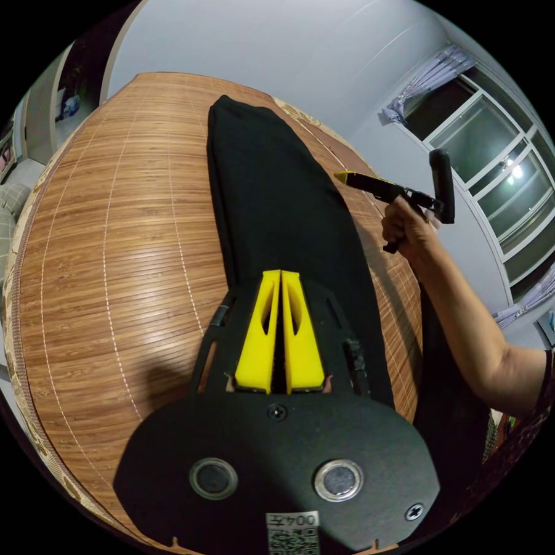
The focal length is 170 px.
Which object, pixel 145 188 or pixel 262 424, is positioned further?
pixel 145 188

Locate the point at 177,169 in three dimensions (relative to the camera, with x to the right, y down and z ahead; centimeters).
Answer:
(-16.0, -17.0, 21.7)

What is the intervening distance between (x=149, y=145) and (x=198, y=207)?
190 millimetres

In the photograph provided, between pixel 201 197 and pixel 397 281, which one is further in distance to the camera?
pixel 397 281

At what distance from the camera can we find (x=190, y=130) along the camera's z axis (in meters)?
0.275

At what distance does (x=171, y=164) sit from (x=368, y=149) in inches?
115.87

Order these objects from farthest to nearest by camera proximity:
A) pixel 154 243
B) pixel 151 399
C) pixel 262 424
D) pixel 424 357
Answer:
pixel 424 357, pixel 154 243, pixel 151 399, pixel 262 424

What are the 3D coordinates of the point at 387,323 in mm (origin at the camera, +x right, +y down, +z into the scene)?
(235, 98, 322)

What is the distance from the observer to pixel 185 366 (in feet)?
0.427

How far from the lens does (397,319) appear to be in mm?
352

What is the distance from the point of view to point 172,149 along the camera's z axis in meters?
0.228

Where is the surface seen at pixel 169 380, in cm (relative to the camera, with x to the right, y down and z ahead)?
(-9.4, 8.9, 11.7)

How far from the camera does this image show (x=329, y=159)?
62.1 cm

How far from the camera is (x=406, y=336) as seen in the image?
1.139 ft

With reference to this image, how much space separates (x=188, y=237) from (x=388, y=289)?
0.441 meters

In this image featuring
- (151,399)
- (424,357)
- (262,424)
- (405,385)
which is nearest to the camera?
(262,424)

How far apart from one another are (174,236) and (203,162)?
0.176 m

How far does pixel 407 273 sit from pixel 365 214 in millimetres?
259

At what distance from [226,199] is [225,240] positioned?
0.202ft

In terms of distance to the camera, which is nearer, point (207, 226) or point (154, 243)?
point (154, 243)

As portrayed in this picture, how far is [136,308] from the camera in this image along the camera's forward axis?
0.416 ft

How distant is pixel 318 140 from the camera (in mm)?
732

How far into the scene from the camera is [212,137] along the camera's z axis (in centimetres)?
27.6
